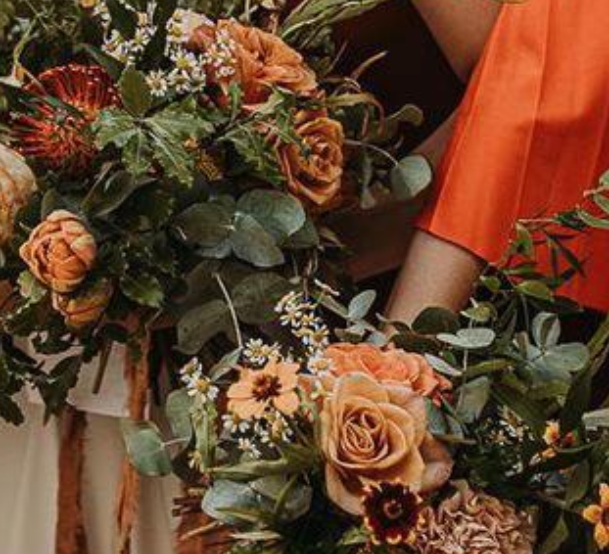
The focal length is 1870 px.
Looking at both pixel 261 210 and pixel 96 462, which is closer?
pixel 261 210

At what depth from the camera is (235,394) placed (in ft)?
5.96

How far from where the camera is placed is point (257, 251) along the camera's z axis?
198 cm

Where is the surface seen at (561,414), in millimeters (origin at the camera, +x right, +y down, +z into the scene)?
(247, 132, 1827)

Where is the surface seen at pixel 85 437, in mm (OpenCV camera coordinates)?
(-294, 215, 2516)

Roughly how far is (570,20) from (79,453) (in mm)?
877

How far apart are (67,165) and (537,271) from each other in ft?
1.70

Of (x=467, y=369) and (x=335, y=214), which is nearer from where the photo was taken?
(x=467, y=369)

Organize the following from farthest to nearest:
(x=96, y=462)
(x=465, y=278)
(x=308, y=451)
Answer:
(x=96, y=462), (x=465, y=278), (x=308, y=451)

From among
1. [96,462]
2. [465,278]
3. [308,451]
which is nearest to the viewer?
[308,451]

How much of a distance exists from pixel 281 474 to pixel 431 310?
262 mm

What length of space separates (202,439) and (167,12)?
49 centimetres

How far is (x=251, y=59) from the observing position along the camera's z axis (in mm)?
2014

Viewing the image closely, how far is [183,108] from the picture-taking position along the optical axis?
1.97 meters

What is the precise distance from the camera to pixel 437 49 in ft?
8.09

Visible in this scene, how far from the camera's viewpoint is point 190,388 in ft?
6.22

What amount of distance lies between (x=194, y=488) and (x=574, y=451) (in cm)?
45

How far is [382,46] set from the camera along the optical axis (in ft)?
8.08

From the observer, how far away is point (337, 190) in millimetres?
2083

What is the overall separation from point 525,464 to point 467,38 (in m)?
0.68

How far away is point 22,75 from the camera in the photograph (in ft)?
6.80

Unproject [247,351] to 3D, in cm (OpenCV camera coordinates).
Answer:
(-6, 7, 187)

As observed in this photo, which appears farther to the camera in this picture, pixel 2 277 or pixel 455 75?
pixel 455 75
